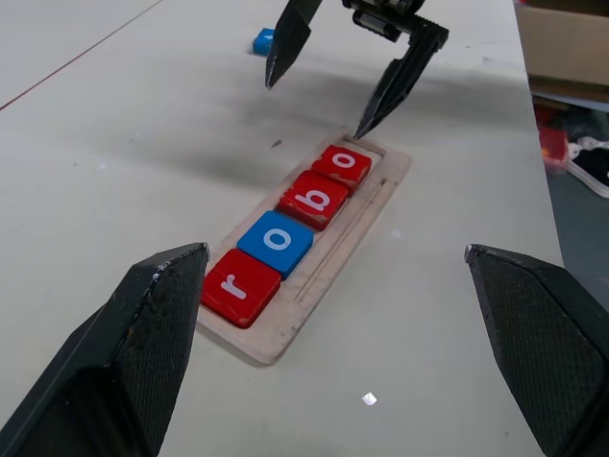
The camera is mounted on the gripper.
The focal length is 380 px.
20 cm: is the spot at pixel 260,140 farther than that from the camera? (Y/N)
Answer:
Y
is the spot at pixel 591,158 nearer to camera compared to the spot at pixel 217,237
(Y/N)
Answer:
N
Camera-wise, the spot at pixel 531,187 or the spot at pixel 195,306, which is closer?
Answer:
spot at pixel 195,306
